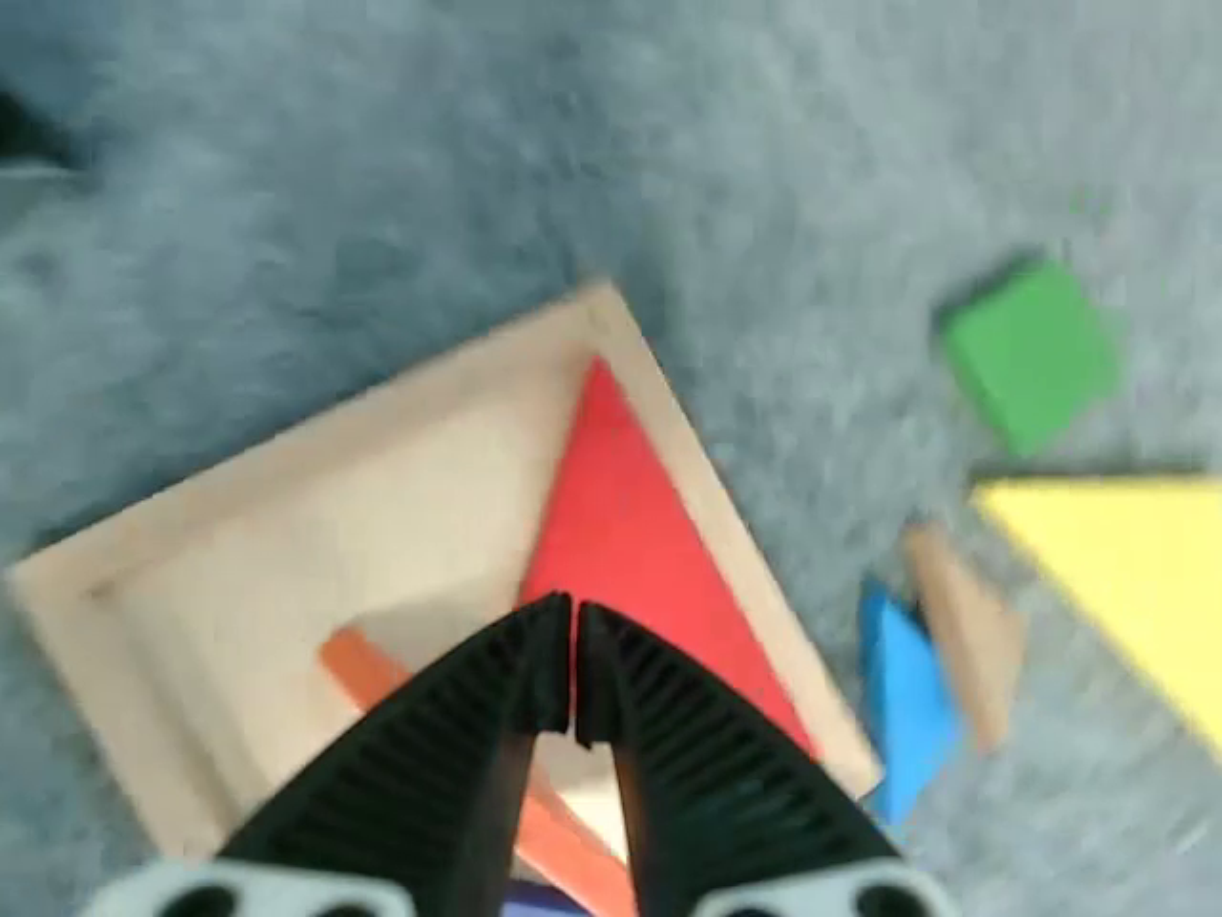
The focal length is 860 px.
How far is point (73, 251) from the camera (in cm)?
15.9
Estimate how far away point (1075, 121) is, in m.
0.221
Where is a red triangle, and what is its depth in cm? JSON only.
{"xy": [621, 545], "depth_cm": 17.1}
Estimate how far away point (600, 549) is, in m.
0.170
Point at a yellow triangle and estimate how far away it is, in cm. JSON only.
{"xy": [1131, 545], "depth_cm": 20.3}
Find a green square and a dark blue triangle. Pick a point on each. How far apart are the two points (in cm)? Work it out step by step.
Green square: pixel (1028, 348), depth ~ 20.0 cm
Dark blue triangle: pixel (913, 721), depth ~ 18.4 cm
Gap across the image ~ 8.7 cm
Depth gap = 20.0 - 18.4 = 1.6 cm
Straight-line distance = sqrt(gap across the image**2 + depth gap**2) = sqrt(8.7**2 + 1.6**2) = 8.8 cm
